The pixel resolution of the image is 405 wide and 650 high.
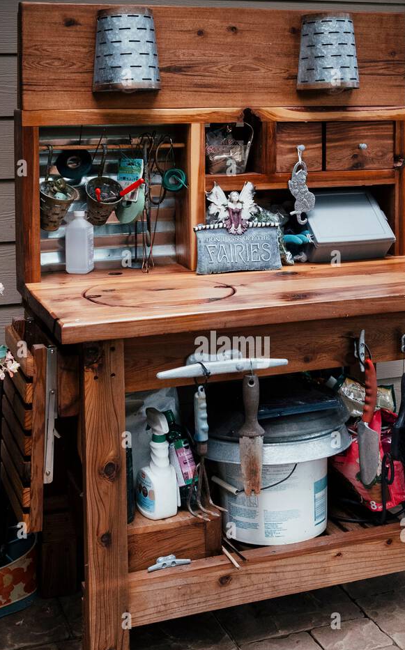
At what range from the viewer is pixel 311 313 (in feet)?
7.71

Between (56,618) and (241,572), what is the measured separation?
70cm

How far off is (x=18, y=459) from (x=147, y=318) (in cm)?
60

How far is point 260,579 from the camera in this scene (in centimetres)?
251

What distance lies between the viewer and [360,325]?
250 centimetres

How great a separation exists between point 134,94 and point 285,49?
0.50 metres

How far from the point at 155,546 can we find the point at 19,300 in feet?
3.44

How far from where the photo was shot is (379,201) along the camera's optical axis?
310 centimetres

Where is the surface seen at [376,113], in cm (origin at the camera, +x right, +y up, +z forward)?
(55, 66, 296)

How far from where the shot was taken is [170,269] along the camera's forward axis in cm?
285

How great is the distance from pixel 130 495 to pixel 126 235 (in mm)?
828

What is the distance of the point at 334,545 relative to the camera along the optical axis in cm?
260

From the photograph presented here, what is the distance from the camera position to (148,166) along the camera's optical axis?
281cm

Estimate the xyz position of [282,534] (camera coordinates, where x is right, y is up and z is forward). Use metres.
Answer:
(0.23, -0.59, 2.60)

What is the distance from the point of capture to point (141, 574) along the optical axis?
7.96 feet

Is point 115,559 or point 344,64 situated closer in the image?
point 115,559

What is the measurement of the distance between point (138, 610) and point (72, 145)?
4.28 ft

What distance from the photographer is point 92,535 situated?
7.52 ft

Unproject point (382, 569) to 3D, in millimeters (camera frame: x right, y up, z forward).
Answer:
(523, -711, 2657)

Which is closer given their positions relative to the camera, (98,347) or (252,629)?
(98,347)

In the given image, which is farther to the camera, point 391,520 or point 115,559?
point 391,520
